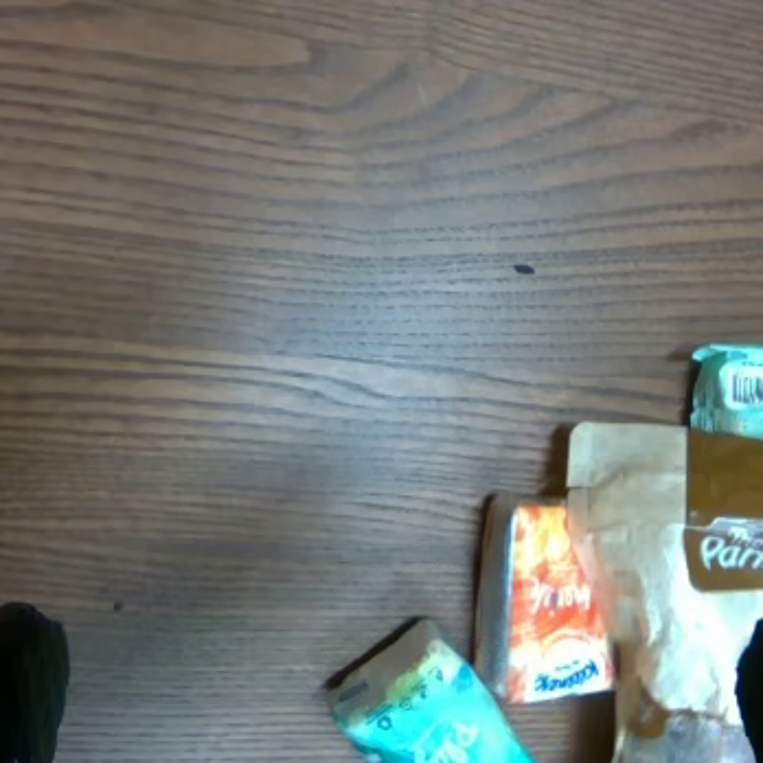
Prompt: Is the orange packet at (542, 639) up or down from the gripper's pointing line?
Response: down

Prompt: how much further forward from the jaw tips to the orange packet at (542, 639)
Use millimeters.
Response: 133 millimeters

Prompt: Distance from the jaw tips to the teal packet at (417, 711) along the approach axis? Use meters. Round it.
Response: 0.11 meters

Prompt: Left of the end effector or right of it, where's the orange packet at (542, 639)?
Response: right

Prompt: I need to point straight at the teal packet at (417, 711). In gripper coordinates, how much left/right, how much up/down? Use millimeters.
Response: right by 8 millimeters / down by 139 millimeters

